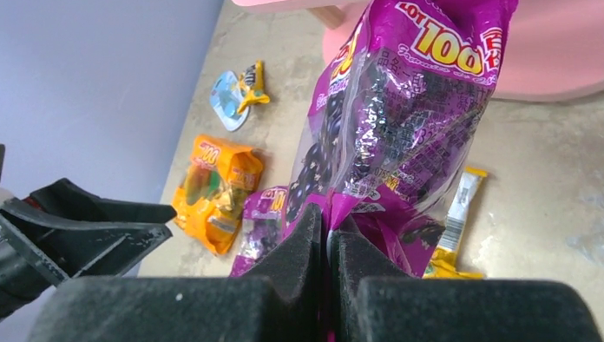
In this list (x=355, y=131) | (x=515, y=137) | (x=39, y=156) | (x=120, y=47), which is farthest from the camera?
(x=120, y=47)

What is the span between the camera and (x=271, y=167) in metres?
0.586

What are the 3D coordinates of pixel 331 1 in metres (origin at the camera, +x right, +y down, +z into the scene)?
(0.024, -0.136, 0.301)

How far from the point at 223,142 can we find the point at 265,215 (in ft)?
0.591

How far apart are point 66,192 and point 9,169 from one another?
1.222 ft

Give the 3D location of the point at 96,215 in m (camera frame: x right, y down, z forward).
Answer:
(-0.212, 0.046, 0.405)

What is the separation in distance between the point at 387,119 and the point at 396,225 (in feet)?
0.127

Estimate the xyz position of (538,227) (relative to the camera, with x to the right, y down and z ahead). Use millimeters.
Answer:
(204, 49, 308)

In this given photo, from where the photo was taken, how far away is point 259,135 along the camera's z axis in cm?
63.2

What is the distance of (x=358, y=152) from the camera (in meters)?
0.114

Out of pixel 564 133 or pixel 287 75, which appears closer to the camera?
pixel 564 133

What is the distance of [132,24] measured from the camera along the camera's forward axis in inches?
31.38

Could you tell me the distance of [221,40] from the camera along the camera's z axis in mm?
834

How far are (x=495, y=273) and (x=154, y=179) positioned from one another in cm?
71.1

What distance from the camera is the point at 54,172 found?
0.713 meters

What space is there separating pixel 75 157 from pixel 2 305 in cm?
45.9

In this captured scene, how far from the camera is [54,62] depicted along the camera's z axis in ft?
2.329

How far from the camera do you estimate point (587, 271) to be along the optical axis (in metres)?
0.276

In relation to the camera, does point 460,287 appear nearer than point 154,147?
Yes

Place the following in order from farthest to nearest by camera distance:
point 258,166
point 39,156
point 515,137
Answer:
point 39,156, point 258,166, point 515,137

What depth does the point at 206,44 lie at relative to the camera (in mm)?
913

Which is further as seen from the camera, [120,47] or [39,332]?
[120,47]

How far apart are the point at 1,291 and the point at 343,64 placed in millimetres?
346
